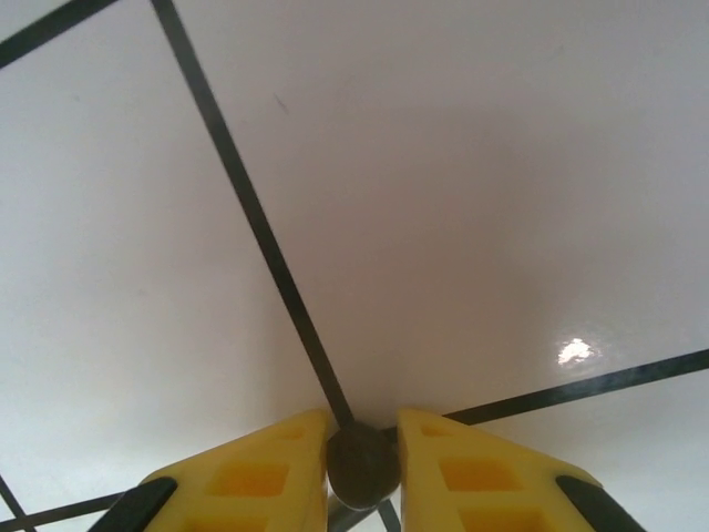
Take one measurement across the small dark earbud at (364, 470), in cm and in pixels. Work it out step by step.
Physical size ~ 1.7 cm
Edge pixels: (334, 434), (387, 497)
Size in the image = sqrt((387 - 334)**2 + (497 - 434)**2) = 82 px
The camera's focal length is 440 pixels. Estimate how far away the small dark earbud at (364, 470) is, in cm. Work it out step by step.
Distance from the camera = focal length * physical size / size in the image = 440 * 1.7 / 82 = 9.1 cm
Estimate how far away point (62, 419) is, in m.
0.107
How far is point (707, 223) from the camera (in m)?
0.072
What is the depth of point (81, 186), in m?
0.088
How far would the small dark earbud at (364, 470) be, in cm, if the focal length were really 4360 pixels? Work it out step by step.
Distance from the camera = focal length * physical size / size in the image = 4360 * 1.7 / 82 = 90.4 cm
